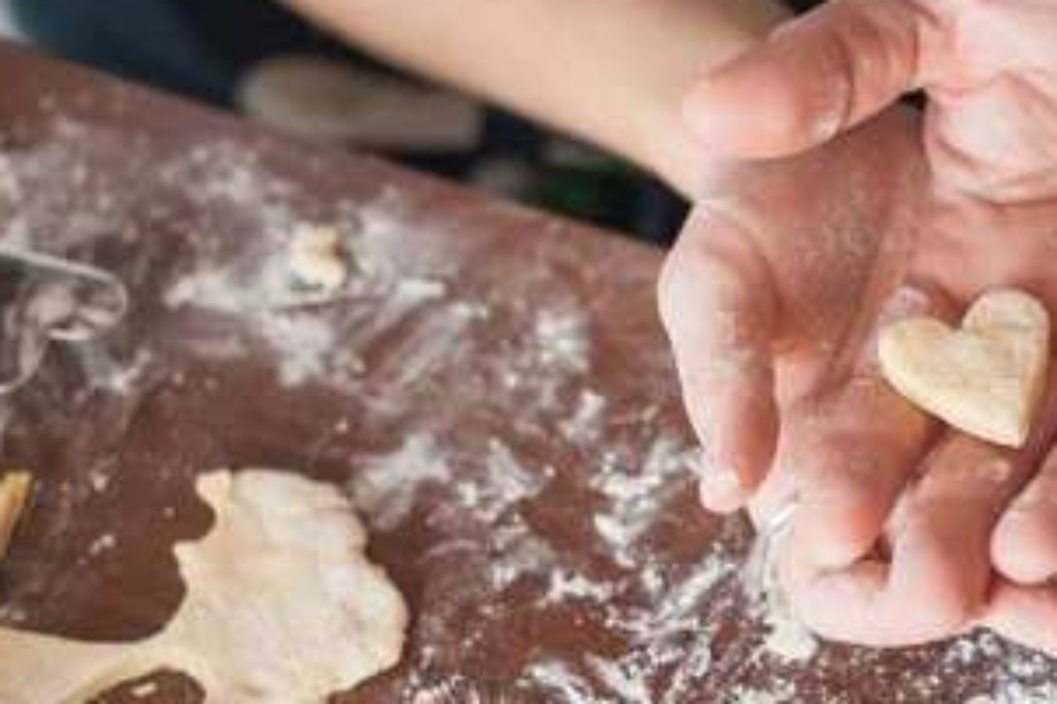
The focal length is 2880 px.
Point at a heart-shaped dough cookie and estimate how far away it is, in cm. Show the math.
Position in the image: (974, 366)
Opposite edges: (883, 369), (1048, 362)
Size in the image = √((1048 - 883)² + (369 - 362)²) = 165 px
Actual size ≈ 3.8 cm
Depth = focal length × actual size / size in the image = 2880 × 3.8 / 165 = 66.3 cm
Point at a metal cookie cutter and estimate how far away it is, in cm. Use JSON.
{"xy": [33, 316], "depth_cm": 75.0}
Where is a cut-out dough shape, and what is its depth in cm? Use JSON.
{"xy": [222, 635], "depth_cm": 68.8}
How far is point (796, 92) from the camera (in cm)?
66.6
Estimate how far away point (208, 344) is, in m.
0.746
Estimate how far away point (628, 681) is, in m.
0.674
